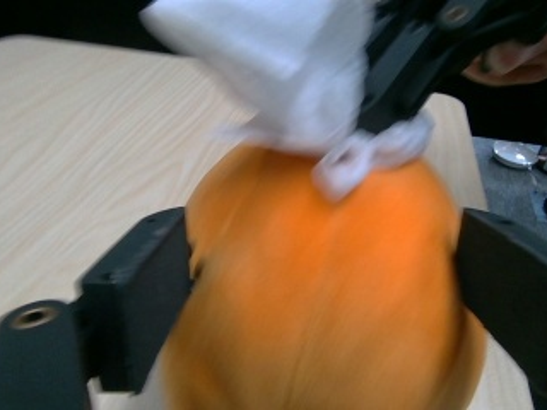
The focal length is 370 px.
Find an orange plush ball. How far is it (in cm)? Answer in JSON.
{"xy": [325, 325], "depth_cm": 7.9}
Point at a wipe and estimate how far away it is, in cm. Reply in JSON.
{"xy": [279, 46], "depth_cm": 8.4}
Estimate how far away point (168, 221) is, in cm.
8.5
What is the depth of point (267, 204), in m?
0.10
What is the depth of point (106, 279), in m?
0.06
